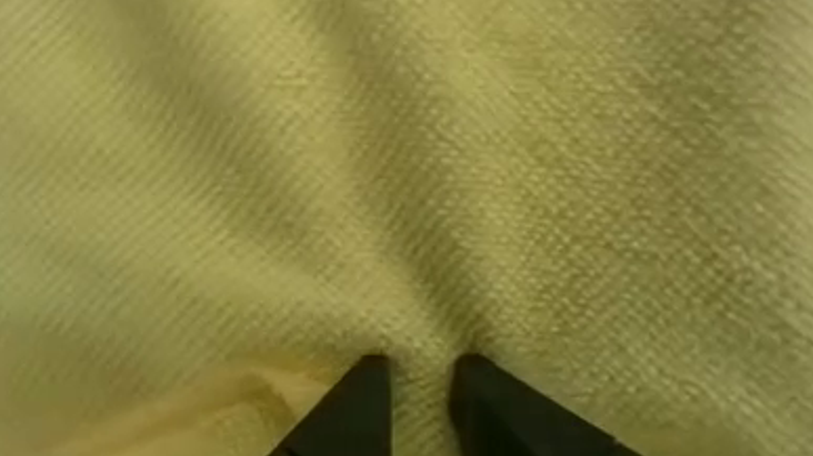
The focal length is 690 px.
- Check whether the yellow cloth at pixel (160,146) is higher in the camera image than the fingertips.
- Yes.
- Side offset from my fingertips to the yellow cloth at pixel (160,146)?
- Roughly 46 millimetres left for the yellow cloth at pixel (160,146).
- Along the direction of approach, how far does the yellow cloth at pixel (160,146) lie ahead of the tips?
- Approx. 18 millimetres.
